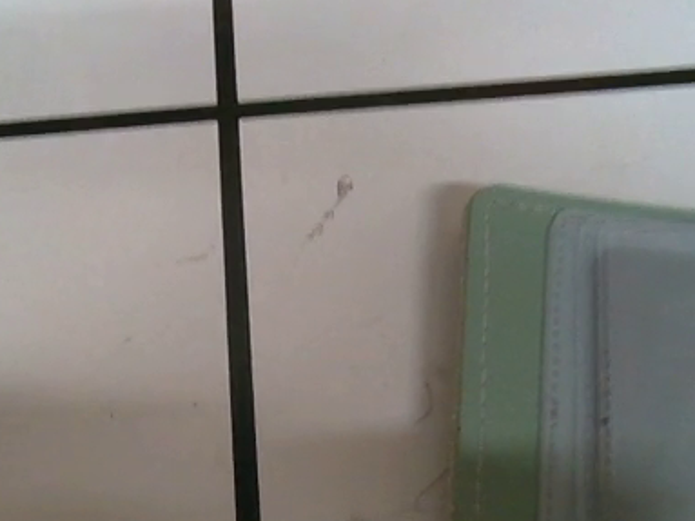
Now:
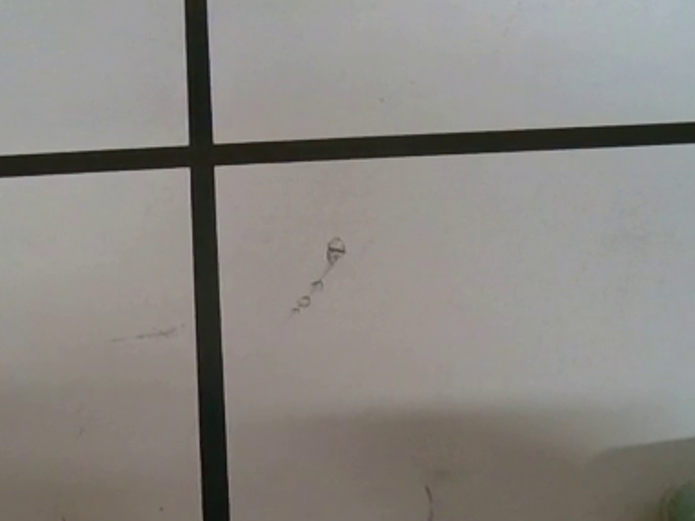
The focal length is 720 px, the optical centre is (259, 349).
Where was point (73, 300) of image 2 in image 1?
[118, 233]
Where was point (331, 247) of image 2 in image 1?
[340, 184]
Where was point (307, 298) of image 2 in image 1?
[320, 227]
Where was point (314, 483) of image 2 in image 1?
[327, 381]
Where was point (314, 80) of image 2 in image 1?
[325, 46]
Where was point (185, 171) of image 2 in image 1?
[214, 125]
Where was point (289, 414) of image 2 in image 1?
[305, 324]
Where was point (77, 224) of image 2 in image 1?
[121, 171]
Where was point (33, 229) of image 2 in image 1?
[84, 176]
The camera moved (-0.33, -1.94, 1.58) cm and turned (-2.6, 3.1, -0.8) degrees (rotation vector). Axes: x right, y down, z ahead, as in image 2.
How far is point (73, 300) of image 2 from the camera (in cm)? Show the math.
Same point in image 1: (118, 233)
Lens distortion: small
Corrected for the turn = (118, 233) rotated by (2.6, -3.1, 0.8) degrees = (78, 195)
Shift in y = 195 - 300 = -105 px
Pixels from centre = 195 - 349 = -154 px
Depth = (focal length * move down - pixels from centre * move ahead) / shift = (720 * (-1.94) - (-154) * 1.58) / (-105) = (-1396.8 - (-243.32)) / (-105) = -1153.48 / (-105) = 11.0 cm
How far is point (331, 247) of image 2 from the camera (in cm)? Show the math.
Same point in image 1: (340, 184)
Lens distortion: small
Corrected for the turn = (340, 184) rotated by (2.6, -3.1, 0.8) degrees = (304, 151)
Shift in y = 151 - 247 = -96 px
Pixels from centre = 151 - 349 = -198 px
Depth = (focal length * move down - pixels from centre * move ahead) / shift = (720 * (-1.94) - (-198) * 1.58) / (-96) = (-1396.8 - (-312.84)) / (-96) = -1083.96 / (-96) = 11.3 cm
